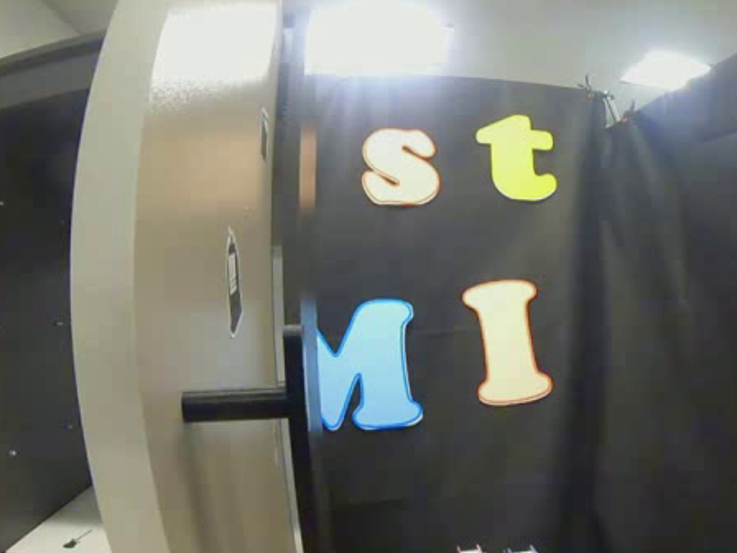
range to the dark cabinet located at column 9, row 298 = 53.9 cm
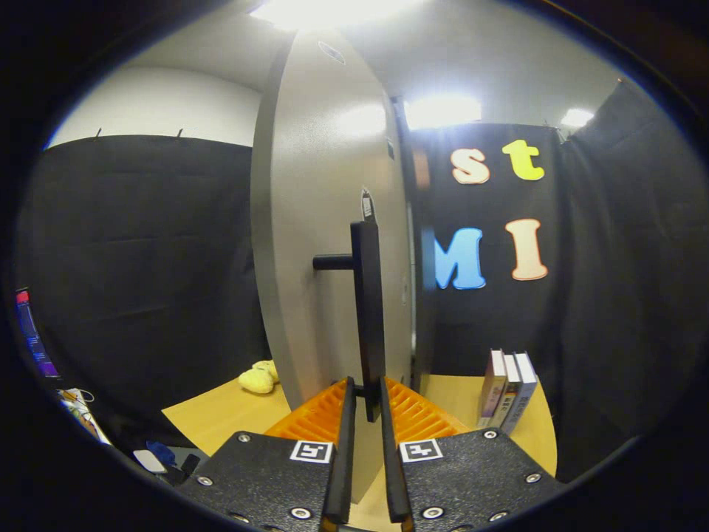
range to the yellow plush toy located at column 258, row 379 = 69.1 cm
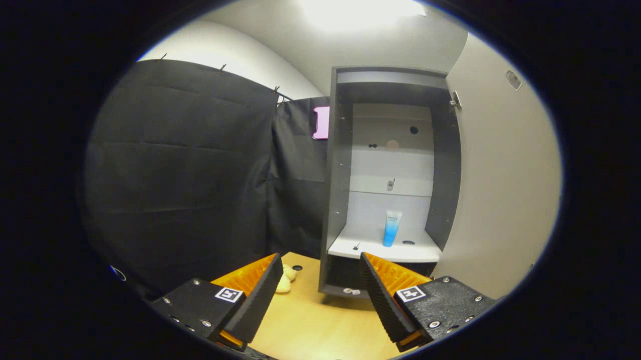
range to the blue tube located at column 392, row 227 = 45.5 cm
